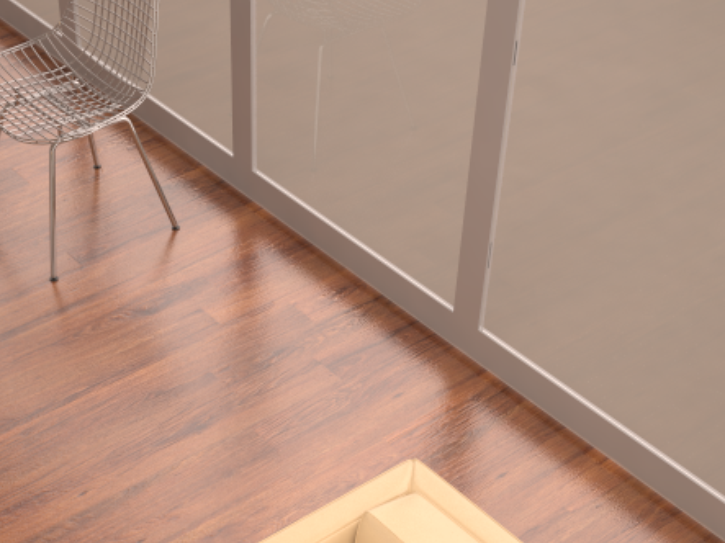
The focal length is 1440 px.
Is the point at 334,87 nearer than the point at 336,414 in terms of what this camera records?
No

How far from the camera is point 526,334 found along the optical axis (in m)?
3.84

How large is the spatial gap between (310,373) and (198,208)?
887 millimetres

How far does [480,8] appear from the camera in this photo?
11.6 ft

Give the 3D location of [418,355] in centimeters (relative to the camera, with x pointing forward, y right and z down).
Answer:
(408, 16, 24)

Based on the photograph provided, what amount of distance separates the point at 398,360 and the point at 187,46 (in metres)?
1.29

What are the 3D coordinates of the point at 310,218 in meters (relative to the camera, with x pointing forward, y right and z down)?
(4.44, -0.16, -0.16)

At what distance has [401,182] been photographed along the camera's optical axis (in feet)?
13.2

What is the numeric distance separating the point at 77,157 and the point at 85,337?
971mm

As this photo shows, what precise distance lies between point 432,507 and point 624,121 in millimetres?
1228

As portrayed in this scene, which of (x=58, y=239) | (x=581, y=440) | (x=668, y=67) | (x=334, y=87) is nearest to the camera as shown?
(x=668, y=67)

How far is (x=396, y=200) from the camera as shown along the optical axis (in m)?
4.07

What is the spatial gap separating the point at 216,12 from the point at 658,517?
200 cm

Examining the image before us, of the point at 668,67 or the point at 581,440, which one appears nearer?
the point at 668,67

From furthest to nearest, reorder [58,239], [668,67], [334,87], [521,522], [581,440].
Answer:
1. [58,239]
2. [334,87]
3. [581,440]
4. [521,522]
5. [668,67]

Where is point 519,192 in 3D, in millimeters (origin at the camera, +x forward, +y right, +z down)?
(3668, 388, -192)

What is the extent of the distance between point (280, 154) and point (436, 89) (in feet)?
2.64

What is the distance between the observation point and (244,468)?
367cm

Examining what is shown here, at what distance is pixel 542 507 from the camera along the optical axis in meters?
3.60

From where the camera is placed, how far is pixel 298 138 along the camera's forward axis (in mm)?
4342

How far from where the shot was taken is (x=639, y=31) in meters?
3.20

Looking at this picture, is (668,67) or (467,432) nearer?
(668,67)

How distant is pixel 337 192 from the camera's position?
4282 millimetres
